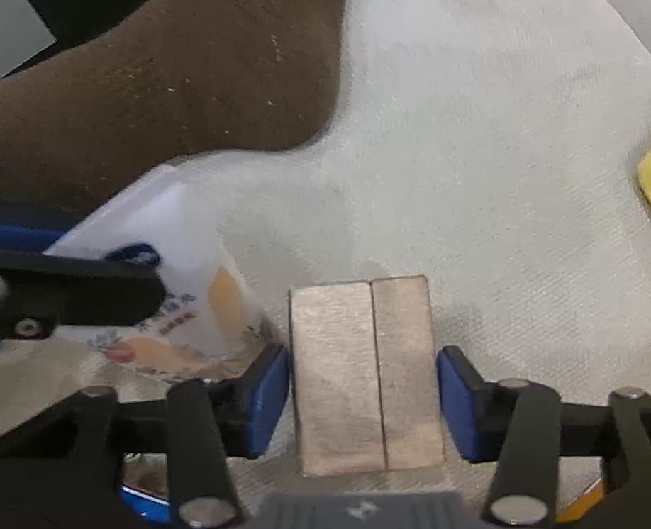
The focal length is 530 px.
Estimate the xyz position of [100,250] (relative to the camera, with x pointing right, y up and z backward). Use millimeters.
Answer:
(-51, 3, -112)

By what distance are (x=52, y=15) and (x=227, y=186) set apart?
0.530 m

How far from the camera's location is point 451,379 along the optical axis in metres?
0.117

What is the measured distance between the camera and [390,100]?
246 millimetres

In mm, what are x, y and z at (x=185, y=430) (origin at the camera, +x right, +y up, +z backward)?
(-22, -26, -79)

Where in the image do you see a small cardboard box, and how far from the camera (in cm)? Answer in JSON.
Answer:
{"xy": [367, 372], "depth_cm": 13.2}

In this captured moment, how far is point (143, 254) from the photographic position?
0.119 metres

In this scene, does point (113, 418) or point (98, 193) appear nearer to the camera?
point (113, 418)

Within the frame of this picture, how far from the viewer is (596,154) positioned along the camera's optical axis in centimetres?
23.3

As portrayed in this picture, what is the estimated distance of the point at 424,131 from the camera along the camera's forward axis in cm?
24.1

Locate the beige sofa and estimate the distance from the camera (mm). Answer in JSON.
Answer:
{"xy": [502, 152], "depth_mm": 236}

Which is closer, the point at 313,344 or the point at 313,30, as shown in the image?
the point at 313,344

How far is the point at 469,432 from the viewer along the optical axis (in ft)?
0.315

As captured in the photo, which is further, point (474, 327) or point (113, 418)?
point (474, 327)

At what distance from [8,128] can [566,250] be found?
10.06 inches

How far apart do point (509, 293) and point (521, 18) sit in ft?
0.522

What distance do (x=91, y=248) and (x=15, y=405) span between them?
0.522 feet

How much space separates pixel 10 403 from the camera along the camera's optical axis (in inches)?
8.51

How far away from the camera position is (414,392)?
129mm
